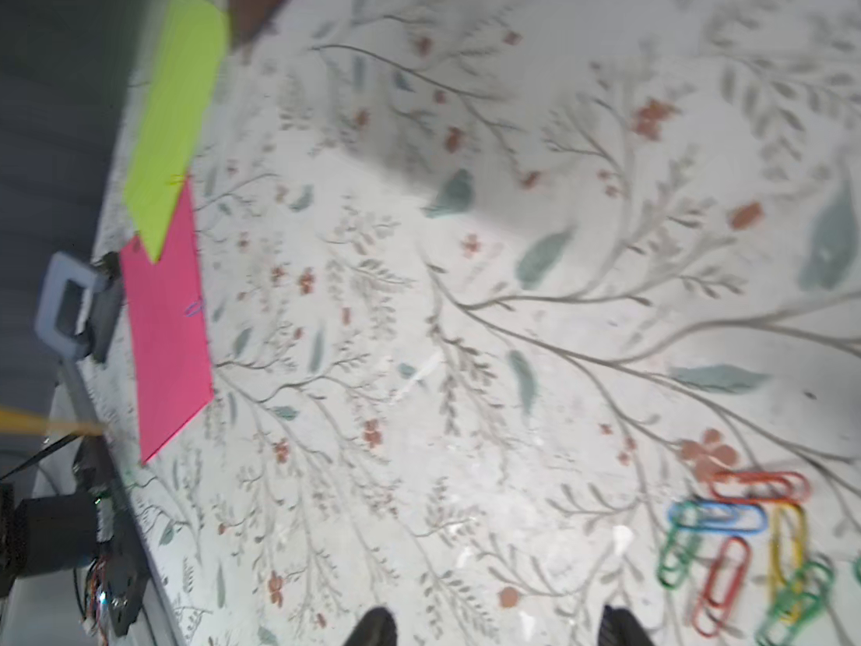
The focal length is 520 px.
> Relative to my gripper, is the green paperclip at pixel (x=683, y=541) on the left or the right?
right
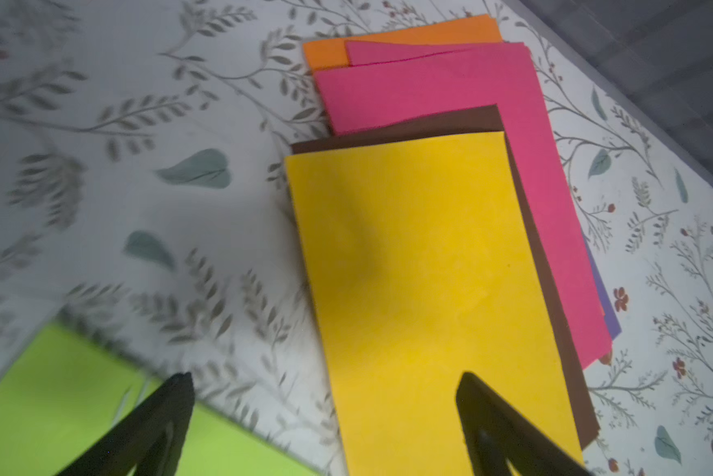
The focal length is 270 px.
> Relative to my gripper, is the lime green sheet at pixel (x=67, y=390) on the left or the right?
left
